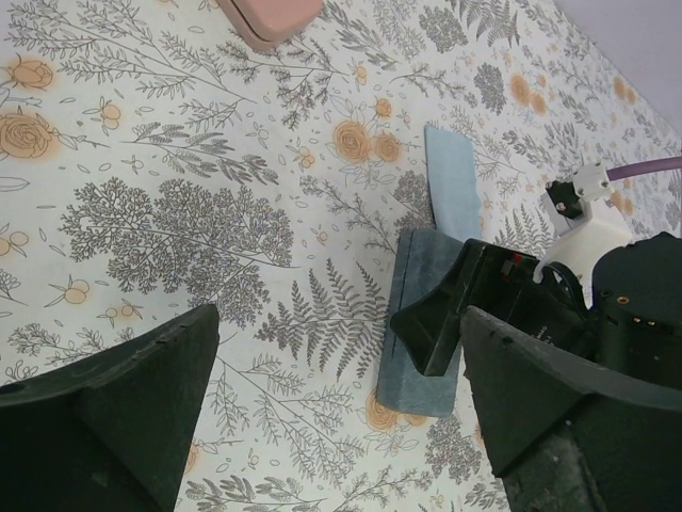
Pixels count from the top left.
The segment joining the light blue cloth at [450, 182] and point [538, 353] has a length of 36.2 centimeters.
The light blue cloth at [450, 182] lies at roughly 43.8 centimeters from the camera.
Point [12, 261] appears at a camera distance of 23.6 centimeters.
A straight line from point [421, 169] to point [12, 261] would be 33.8 centimeters long.
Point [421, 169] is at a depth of 41.8 centimeters.
